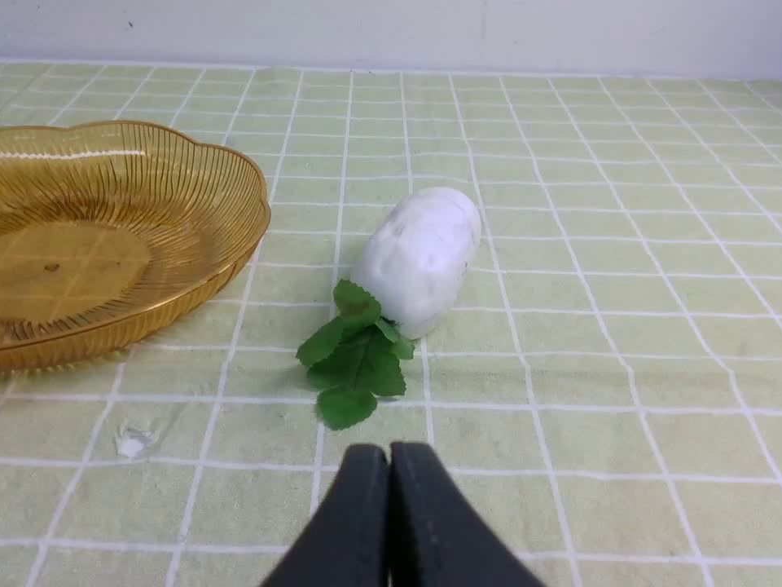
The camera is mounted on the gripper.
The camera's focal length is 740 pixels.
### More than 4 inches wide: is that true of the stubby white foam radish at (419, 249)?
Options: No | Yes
No

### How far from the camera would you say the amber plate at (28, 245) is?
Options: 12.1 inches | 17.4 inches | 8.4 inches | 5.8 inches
17.4 inches

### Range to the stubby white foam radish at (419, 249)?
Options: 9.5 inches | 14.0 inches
14.0 inches

